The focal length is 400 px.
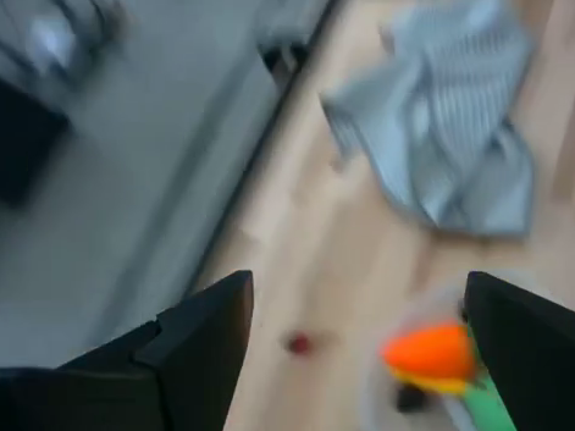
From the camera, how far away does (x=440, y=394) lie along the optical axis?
1.071ft

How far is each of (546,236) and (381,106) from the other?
247 millimetres

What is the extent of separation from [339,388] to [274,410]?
7.2 cm

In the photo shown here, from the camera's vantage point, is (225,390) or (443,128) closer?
(225,390)

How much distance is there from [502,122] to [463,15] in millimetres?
224

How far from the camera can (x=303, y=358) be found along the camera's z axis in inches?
16.18

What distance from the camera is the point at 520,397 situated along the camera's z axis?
0.077 meters

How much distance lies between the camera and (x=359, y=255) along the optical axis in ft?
1.473

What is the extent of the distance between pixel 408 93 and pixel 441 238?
187mm

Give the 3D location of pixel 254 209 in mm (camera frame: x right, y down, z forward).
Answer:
(-43, -8, 550)

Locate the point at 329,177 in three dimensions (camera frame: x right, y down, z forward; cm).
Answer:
(5.6, -5.0, 52.3)

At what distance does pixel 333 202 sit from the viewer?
0.502m

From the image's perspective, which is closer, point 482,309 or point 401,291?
point 482,309

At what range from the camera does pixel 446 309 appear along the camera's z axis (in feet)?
1.217

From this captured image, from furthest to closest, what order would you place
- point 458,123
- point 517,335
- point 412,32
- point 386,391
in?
point 412,32 → point 458,123 → point 386,391 → point 517,335

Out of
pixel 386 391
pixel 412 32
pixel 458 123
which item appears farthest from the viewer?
pixel 412 32

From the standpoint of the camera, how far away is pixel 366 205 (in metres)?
0.480

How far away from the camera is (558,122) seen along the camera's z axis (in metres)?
0.424

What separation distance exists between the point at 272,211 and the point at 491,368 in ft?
1.487

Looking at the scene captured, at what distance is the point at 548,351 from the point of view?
2.68 inches

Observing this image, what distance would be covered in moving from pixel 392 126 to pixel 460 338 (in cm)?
26.6

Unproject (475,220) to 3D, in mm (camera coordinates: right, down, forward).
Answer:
(201, 5, 404)
